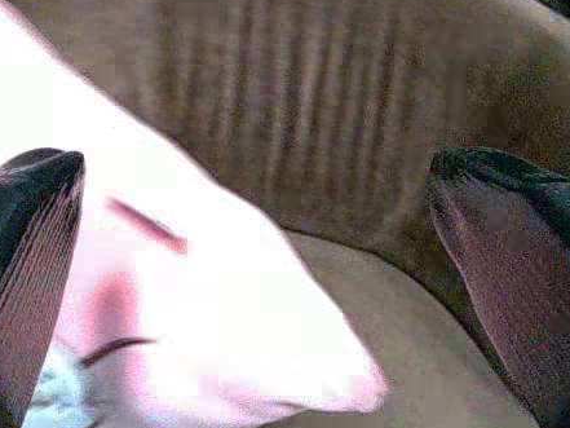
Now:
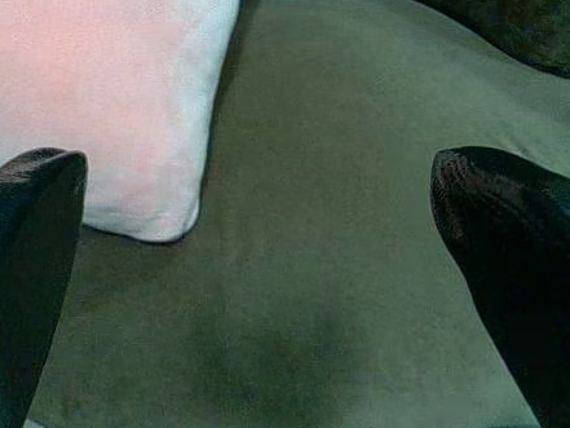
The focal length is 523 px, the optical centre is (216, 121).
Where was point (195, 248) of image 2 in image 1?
out of view
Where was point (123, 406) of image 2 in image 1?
out of view
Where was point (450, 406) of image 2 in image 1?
out of view
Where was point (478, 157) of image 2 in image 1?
on the gripper
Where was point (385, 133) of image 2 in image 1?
out of view
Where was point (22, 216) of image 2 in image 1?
on the gripper
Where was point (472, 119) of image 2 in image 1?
out of view
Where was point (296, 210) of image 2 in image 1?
out of view
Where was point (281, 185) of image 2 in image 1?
out of view
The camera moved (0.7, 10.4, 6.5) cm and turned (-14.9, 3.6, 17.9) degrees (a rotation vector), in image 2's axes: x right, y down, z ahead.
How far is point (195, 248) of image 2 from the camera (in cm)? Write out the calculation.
In image 1: out of view, so can't triangulate
Depth ≈ 42.0 cm
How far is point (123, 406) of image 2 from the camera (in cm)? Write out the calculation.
In image 1: out of view, so can't triangulate
Depth ≈ 37.3 cm
